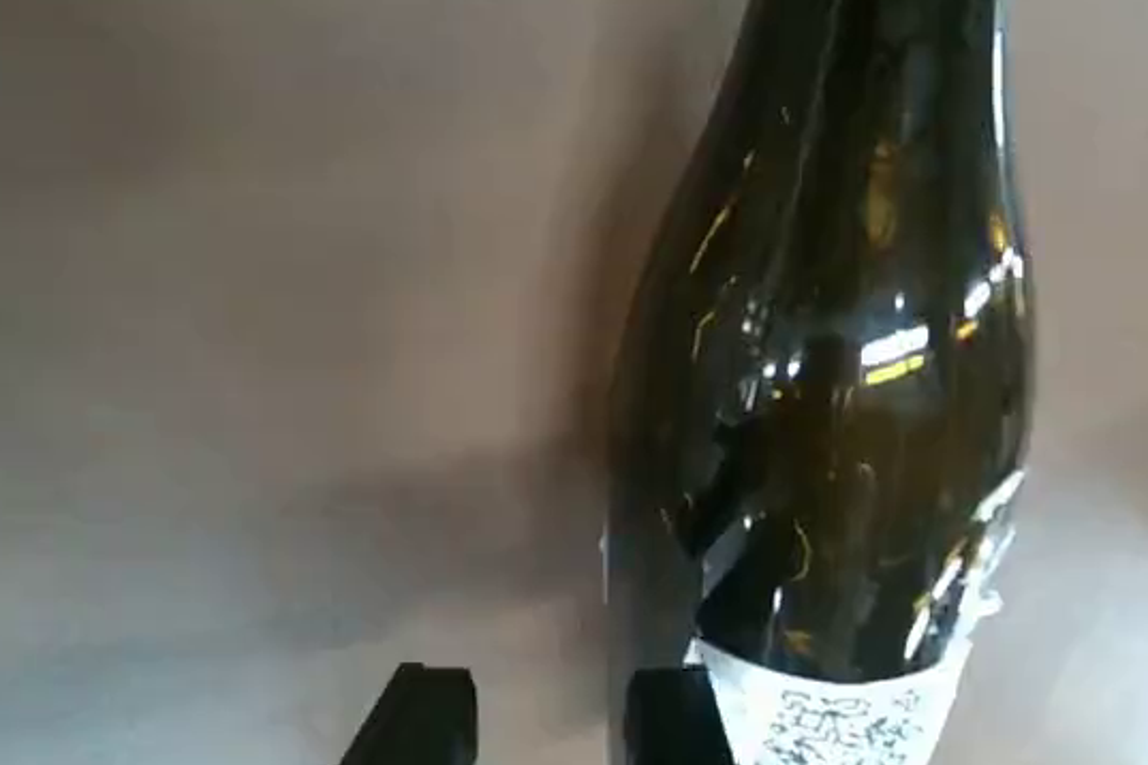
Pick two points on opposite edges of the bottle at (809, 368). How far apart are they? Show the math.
Actual size ≈ 7.3 cm
Edges: (618, 362), (1030, 376)
Size in pixels = √((1030 − 618)² + (376 − 362)²) = 412 px
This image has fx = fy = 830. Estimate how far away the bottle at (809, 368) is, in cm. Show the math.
Depth = focal length × actual size / size in pixels = 830 × 7.3 / 412 = 14.7 cm
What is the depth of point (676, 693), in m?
0.127
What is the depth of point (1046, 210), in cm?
24.2
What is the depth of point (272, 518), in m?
0.175
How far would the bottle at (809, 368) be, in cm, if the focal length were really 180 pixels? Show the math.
Depth = focal length × actual size / size in pixels = 180 × 7.3 / 412 = 3.2 cm
